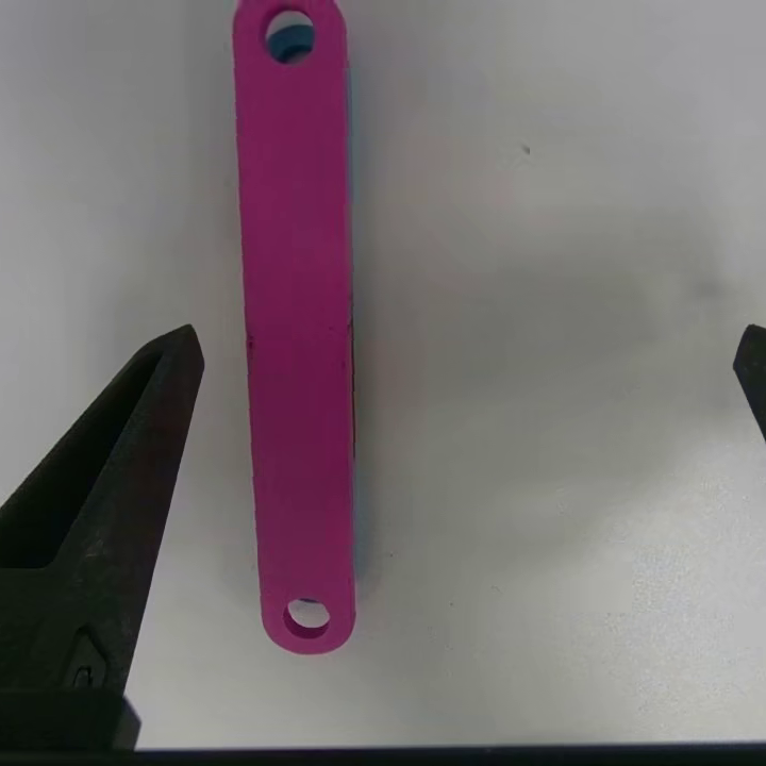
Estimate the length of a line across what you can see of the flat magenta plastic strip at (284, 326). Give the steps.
Physical size ≈ 1.9 cm
Edge pixels: (246, 328), (351, 324)
Size in the image = √((351 - 246)² + (328 - 324)²) = 105 px
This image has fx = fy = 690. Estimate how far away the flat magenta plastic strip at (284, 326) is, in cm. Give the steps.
Distance = focal length × physical size / size in the image = 690 × 1.9 / 105 = 12.5 cm
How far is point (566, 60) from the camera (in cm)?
13.1
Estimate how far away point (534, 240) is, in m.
0.14
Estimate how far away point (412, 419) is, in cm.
14.8
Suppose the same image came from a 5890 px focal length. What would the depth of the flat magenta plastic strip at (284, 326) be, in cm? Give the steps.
Distance = focal length × physical size / size in the image = 5890 × 1.9 / 105 = 106.6 cm
